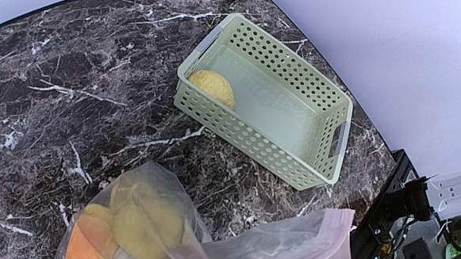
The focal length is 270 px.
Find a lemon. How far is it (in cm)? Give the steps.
Position in the image: (209, 81)
Opposite edges: (195, 72), (234, 98)
Size in the image = √((234 - 195)² + (98 - 72)²) = 47 px
Actual size ≈ 7.2 cm
Distance = focal length · actual size / size in the image = 270 · 7.2 / 47 = 41.4 cm
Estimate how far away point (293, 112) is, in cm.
52.2
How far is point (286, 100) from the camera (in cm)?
53.0
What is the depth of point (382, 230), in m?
0.476
